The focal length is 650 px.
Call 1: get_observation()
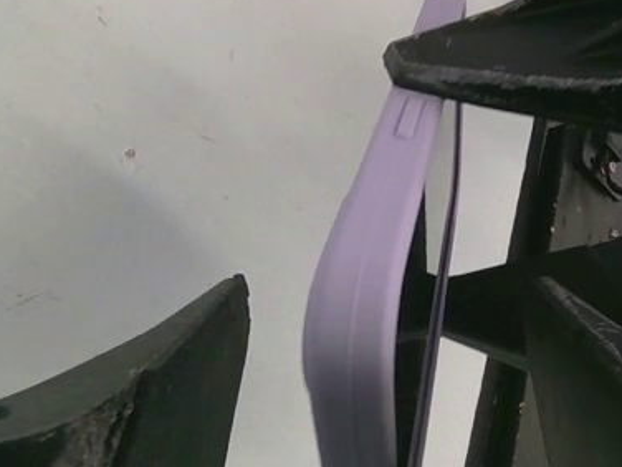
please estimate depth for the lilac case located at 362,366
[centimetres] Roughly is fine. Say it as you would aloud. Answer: nine centimetres
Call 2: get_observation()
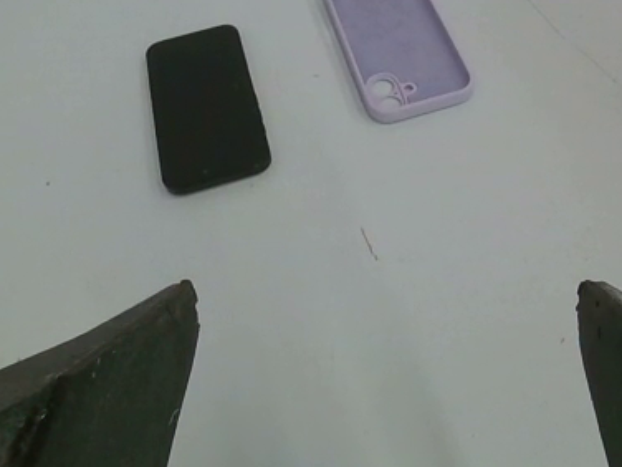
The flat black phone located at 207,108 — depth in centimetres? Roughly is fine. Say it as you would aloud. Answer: forty-six centimetres
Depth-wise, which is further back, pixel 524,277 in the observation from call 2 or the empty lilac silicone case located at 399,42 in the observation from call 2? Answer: the empty lilac silicone case located at 399,42 in the observation from call 2
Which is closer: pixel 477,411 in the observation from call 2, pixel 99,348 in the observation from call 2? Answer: pixel 99,348 in the observation from call 2
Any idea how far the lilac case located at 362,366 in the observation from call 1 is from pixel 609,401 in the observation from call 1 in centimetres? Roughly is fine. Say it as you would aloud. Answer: four centimetres
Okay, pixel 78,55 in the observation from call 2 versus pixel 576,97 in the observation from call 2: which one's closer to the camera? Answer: pixel 576,97 in the observation from call 2
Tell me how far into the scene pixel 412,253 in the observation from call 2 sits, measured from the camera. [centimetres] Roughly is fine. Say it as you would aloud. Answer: thirty-eight centimetres
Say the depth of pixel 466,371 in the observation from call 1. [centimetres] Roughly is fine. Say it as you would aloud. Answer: thirty-eight centimetres
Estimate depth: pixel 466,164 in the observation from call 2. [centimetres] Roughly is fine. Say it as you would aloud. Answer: forty centimetres
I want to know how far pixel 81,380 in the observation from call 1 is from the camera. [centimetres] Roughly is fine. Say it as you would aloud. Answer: ten centimetres
